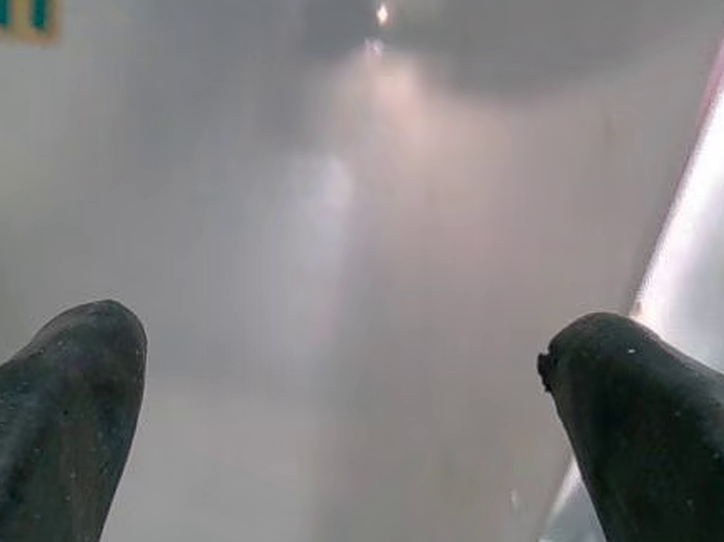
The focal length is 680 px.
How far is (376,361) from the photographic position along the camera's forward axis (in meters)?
0.241

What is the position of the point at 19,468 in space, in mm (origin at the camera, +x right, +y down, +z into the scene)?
(-32, 18, 59)

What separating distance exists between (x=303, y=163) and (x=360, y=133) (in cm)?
2.0

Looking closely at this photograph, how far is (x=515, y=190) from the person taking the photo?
204 mm

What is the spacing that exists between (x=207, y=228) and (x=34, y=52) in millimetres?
77

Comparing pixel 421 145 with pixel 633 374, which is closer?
pixel 633 374

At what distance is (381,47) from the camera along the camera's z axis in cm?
19.1

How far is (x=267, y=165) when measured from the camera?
213 mm

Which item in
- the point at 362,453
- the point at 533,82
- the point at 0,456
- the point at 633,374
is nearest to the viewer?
the point at 0,456

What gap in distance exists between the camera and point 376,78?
0.195 metres

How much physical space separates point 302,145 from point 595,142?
0.273ft

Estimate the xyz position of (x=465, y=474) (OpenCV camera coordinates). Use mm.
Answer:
(39, 78, 258)

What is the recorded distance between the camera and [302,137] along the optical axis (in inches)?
8.13

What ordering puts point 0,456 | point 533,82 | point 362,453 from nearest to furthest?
point 0,456, point 533,82, point 362,453

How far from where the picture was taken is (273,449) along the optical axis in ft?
0.881

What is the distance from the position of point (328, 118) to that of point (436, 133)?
1.26 inches

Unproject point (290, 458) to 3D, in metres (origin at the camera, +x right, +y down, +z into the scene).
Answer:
(-0.029, 0.076, 0.269)

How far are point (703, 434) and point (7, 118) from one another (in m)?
0.224

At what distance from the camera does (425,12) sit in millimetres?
185

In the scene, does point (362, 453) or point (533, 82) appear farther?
point (362, 453)

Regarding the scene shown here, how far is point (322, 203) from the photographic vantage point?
8.51 inches

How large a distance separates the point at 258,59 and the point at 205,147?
0.110 ft

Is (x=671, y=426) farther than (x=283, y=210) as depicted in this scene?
No
